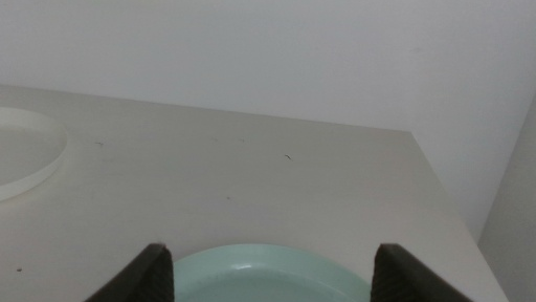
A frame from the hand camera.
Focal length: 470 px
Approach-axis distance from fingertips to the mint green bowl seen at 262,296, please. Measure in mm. 182 millimeters
